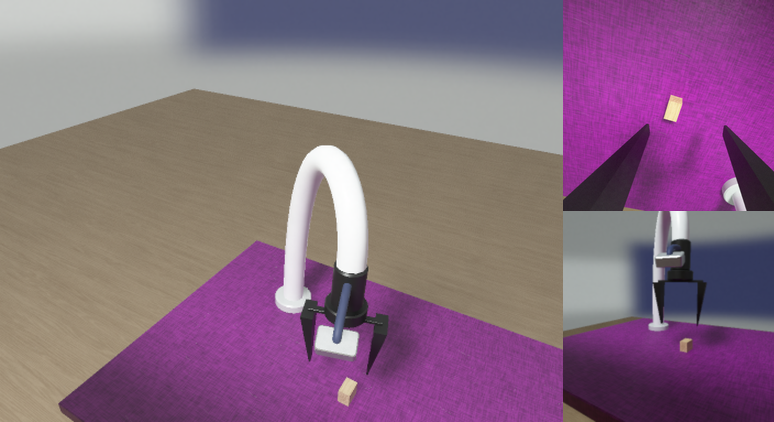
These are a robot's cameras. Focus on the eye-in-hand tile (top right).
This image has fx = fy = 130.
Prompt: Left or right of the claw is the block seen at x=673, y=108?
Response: Hmm, left.

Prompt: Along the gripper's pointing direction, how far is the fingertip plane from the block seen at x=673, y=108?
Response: Estimated 4.6 centimeters.

